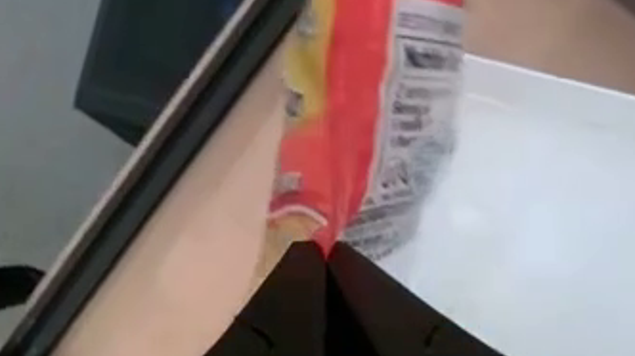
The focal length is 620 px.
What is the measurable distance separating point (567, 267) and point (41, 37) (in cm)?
114.9

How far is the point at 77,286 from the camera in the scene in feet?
1.055

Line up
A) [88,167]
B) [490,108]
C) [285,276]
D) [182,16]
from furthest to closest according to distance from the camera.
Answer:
[88,167] > [182,16] > [490,108] > [285,276]

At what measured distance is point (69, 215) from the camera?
3.771ft

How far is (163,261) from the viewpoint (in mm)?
327

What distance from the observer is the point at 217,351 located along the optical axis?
0.067m

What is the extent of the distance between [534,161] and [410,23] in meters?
0.203

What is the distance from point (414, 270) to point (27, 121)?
1.076 m

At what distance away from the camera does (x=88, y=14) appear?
1164 millimetres

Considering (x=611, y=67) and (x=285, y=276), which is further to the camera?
(x=611, y=67)

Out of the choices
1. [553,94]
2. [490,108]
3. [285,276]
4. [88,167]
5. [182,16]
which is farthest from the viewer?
[88,167]

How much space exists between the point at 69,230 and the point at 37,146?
18.1cm

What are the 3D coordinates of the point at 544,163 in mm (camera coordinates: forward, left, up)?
(300, -104, 7)

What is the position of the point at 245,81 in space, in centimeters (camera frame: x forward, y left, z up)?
(32.1, 3.8, 5.1)

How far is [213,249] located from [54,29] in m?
1.026

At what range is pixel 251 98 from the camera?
0.323 meters

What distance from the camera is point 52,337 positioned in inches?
12.80

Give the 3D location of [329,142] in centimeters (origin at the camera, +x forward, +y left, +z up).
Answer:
(10.1, -0.2, 0.6)

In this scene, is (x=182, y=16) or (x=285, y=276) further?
(x=182, y=16)

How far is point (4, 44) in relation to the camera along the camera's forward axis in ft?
3.908

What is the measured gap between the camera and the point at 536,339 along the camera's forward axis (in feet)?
0.982

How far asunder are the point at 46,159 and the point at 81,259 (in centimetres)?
93.5

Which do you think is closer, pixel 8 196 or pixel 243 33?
pixel 243 33
